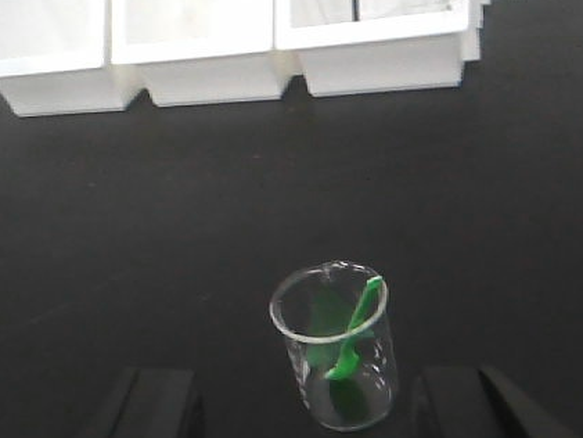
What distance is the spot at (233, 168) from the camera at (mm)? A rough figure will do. Estimated at 525 mm.
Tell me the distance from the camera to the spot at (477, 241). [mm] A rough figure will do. Maybe 390 mm.
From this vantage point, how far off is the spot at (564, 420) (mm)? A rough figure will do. Approximately 282 mm.
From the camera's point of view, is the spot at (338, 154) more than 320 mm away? yes
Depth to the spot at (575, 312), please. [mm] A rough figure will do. Roughly 330 mm from the viewpoint.
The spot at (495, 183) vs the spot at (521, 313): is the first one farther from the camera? yes
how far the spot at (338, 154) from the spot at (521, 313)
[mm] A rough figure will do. About 211 mm.
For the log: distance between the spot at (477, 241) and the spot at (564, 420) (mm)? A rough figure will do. I'd say 130 mm.
